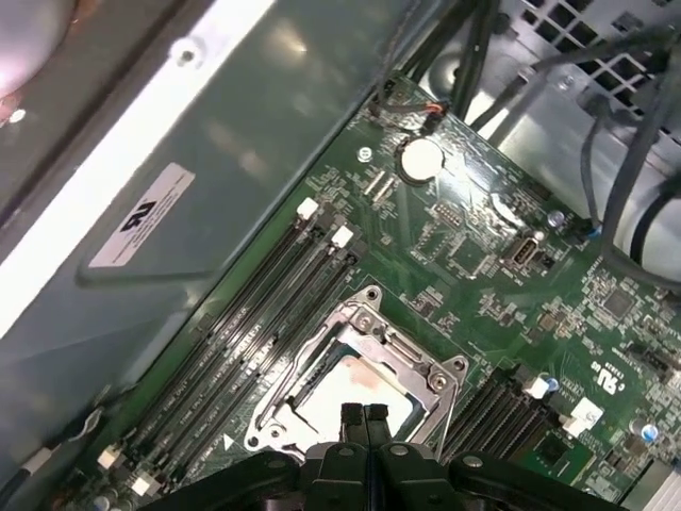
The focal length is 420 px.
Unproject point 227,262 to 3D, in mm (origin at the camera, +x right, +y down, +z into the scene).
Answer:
(-53, 1, 203)

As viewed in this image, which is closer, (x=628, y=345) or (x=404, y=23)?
(x=404, y=23)

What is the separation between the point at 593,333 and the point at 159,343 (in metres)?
0.216

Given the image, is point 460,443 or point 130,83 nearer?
point 130,83

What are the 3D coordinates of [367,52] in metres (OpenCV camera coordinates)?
(0.012, -0.082, 0.165)

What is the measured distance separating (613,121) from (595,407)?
0.491ft

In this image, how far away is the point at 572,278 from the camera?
0.211 m

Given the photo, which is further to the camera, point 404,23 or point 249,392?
point 249,392

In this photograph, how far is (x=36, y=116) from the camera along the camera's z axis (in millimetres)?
60

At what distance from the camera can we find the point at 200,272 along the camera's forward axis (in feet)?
0.576

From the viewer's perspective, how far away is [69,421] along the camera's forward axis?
0.176 metres

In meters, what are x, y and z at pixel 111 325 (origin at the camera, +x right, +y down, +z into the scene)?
(-0.072, 0.021, 0.133)

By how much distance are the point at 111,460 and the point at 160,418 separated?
26 millimetres

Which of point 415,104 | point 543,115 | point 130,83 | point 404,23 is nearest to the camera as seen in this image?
point 130,83

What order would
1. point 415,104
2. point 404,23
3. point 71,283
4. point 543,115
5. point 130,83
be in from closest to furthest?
point 130,83 → point 71,283 → point 404,23 → point 415,104 → point 543,115

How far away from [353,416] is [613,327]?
0.148 meters

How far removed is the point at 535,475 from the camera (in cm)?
10.0

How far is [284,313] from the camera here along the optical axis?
0.681 ft

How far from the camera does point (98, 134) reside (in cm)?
6.1

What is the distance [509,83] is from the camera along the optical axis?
0.228m

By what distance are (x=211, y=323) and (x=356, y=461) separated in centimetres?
12.5

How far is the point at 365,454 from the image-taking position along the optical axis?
4.32 inches

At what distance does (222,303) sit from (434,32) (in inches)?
7.15
